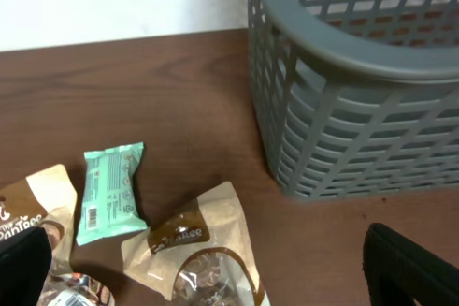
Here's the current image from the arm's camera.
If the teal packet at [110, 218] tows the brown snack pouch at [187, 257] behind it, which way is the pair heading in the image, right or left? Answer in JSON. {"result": "left"}
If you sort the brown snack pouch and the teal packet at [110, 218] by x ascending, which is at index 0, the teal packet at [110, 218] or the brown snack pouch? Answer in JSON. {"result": "the teal packet"}
